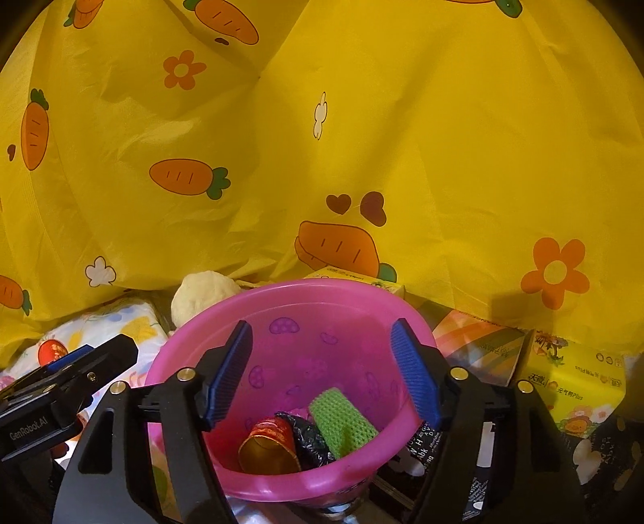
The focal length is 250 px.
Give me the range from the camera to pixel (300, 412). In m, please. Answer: 0.305 m
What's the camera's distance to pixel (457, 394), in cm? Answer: 6.4 cm
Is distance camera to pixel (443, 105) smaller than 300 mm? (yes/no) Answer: Yes
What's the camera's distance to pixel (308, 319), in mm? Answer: 298 mm
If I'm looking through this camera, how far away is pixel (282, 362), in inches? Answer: 12.3 in
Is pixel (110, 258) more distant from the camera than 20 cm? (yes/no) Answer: Yes
